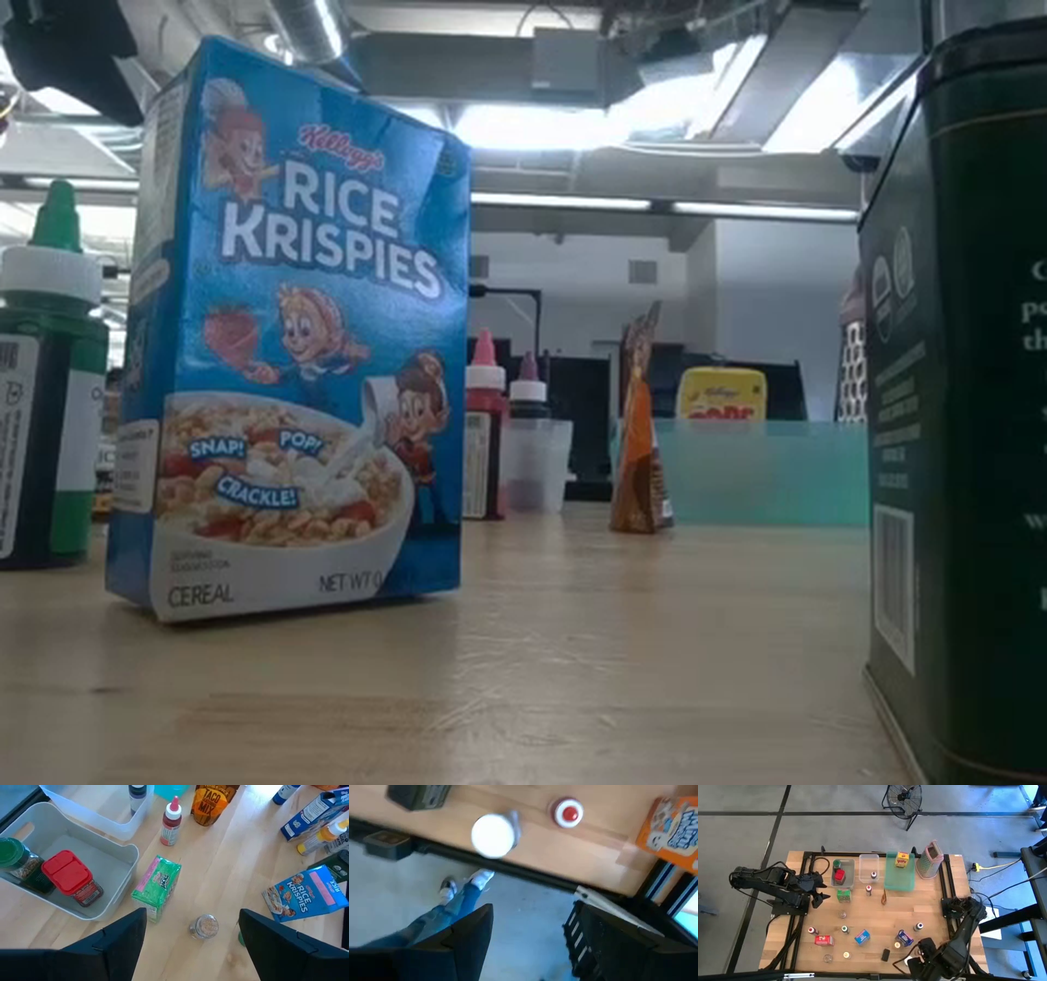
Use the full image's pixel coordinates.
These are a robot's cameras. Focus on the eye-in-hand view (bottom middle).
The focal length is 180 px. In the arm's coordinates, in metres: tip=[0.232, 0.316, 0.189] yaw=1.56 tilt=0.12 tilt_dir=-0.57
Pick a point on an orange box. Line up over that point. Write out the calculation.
Orange box: at (676, 831)
Going straight down, the gripper lands at: (537, 838)
Gap right in the picture: about 0.166 m
Gap up in the picture: about 0.026 m
Picture right, in the arm's axes = (cos(yaw), sin(yaw)) = (cos(1.56), sin(1.56)) = (0.011, 1.000)
Picture up, in the arm's axes = (-sin(yaw), cos(yaw)) = (-1.000, 0.011)
Move = gap right * picture right + gap up * picture up = 0.166 * (0.011, 1.000) + 0.026 * (-1.000, 0.011) = (-0.024, 0.166) m
New position = tip + move = (0.232, 0.316) + (-0.024, 0.166) = (0.208, 0.482) m
Length of the move = sqrt((-0.024)^2 + 0.166^2) = 0.168 m
Lined up to begin with (within 0.02 m)? 0.168 >= 0.02, so no
